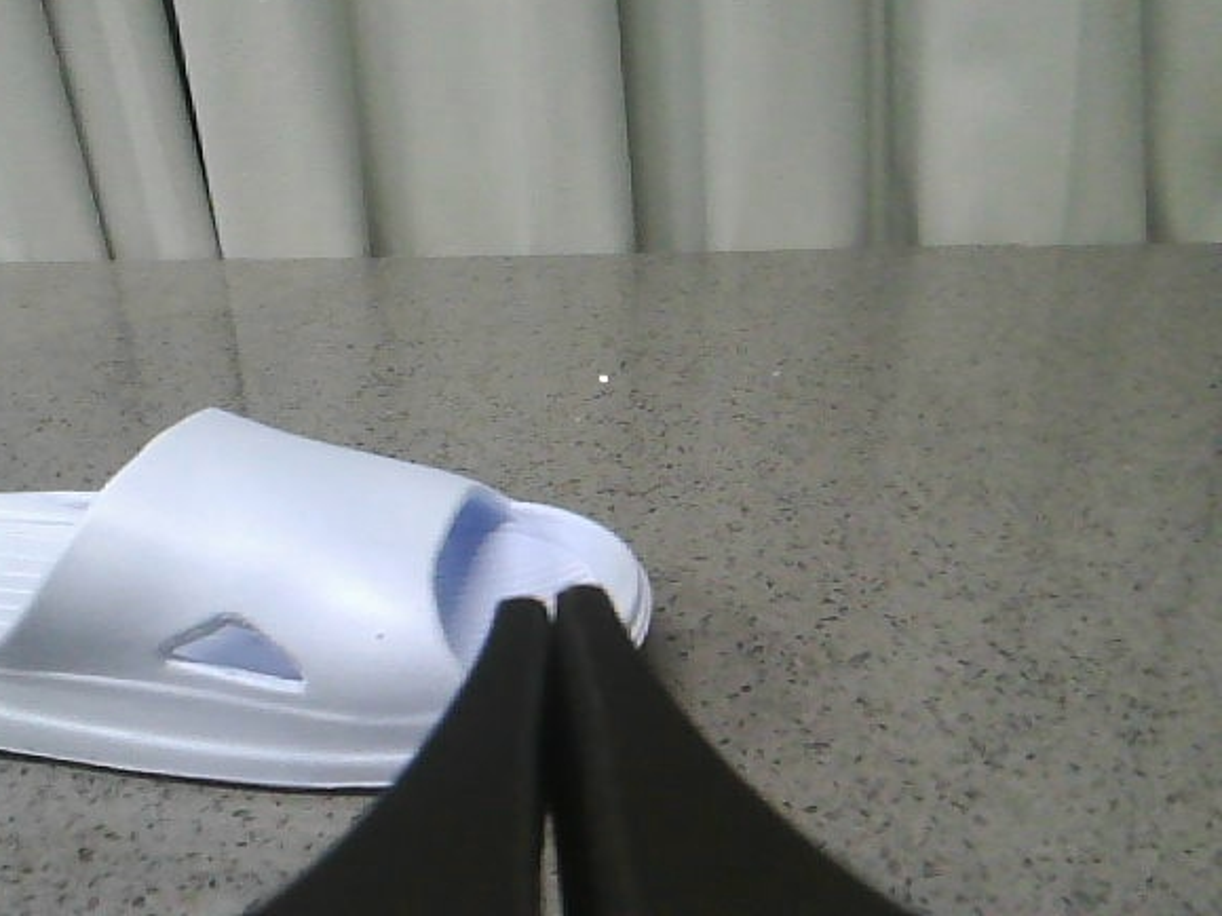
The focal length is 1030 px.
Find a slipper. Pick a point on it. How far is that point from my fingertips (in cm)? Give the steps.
Where the fingertips would meet: pixel (560, 668), depth: about 11.7 cm
Slipper: pixel (262, 611), depth: about 22.2 cm
Ahead = object depth - fingertip depth = 22.2 - 11.7 = 10.5 cm
Right of the fingertips: about -6.3 cm
Down from the fingertips: about 1.6 cm
Distance = sqrt(ahead^2 + right^2 + down^2) = sqrt(10.5^2 + (-6.3)^2 + 1.6^2) = 12.3 cm
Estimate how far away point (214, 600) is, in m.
0.22
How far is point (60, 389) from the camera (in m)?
0.46
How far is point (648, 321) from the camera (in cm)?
50.9
